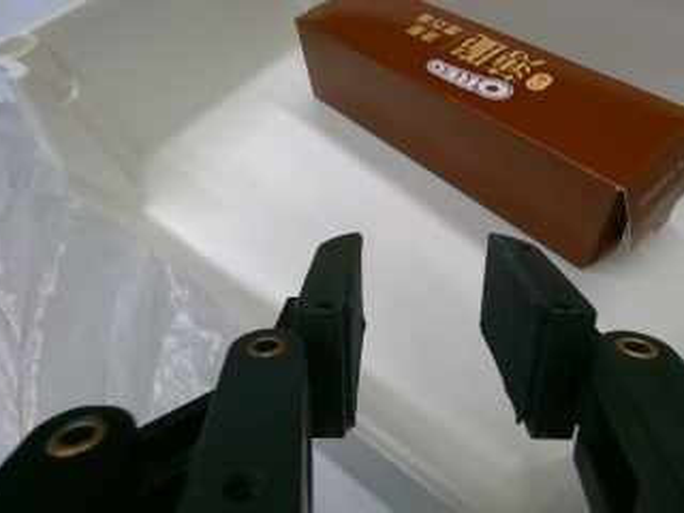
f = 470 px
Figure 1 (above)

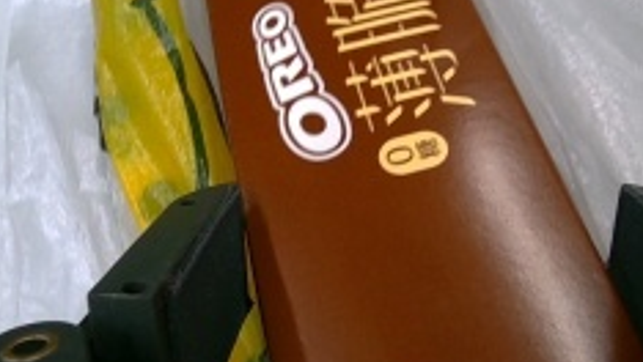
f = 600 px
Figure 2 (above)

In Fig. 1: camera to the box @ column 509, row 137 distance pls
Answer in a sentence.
It's 17.3cm away.
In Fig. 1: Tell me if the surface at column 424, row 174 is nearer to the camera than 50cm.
Yep
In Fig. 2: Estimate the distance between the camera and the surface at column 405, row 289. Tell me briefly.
Somewhere near 8.8cm.
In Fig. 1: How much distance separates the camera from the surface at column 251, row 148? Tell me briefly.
Depth: 26.2cm.
